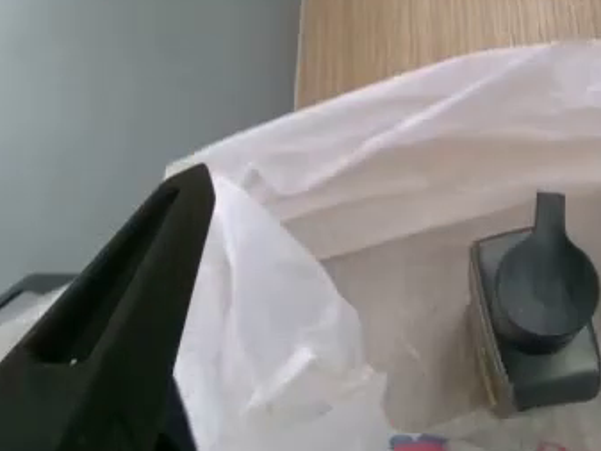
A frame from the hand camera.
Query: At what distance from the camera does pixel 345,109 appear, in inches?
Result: It's about 9.8 inches away.
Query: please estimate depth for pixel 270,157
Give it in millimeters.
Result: It's roughly 262 millimeters from the lens.
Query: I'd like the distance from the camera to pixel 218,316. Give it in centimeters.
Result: About 23.0 centimeters from the camera.
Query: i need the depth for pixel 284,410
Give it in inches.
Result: The camera is 9.0 inches from pixel 284,410.
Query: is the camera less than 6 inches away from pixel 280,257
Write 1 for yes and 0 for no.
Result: 0
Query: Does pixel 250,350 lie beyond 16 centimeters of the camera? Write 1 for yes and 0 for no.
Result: 1
